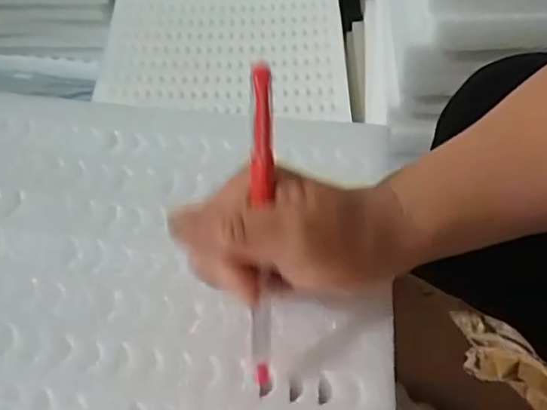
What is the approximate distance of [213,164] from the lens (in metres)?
0.388

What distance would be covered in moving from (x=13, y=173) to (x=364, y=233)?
232mm

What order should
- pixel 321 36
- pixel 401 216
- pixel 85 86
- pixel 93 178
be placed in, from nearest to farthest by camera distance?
1. pixel 401 216
2. pixel 93 178
3. pixel 321 36
4. pixel 85 86

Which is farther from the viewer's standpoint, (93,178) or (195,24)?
(195,24)

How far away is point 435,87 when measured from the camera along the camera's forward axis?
1.900 feet

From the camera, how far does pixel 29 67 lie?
104.4 centimetres

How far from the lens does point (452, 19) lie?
0.509m

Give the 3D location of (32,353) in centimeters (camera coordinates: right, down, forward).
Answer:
(-12.3, 7.6, 30.1)

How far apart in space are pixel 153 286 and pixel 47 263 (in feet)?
0.207

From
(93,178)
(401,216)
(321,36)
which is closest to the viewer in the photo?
(401,216)

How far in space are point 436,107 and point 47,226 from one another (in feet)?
1.328

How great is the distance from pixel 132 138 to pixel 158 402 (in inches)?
7.20

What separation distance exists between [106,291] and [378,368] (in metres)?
0.154

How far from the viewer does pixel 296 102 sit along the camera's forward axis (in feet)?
2.485

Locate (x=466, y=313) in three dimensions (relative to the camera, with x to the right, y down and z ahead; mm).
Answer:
(115, 65, 357)

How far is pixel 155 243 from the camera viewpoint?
1.142ft

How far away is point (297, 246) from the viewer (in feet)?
0.852

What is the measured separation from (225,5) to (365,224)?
0.683 meters

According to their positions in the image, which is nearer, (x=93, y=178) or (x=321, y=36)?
(x=93, y=178)

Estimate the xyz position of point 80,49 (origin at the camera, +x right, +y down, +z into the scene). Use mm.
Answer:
(-333, -269, 1020)

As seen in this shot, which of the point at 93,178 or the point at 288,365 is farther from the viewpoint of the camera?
the point at 93,178

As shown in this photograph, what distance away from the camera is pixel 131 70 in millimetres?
786

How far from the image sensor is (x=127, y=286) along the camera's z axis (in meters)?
0.331
